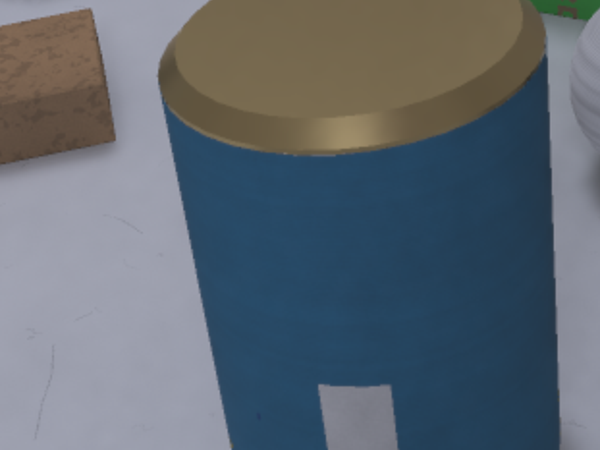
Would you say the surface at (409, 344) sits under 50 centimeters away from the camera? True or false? true
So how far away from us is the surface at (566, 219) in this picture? 41.3 centimeters
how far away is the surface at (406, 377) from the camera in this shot 28.5 centimeters
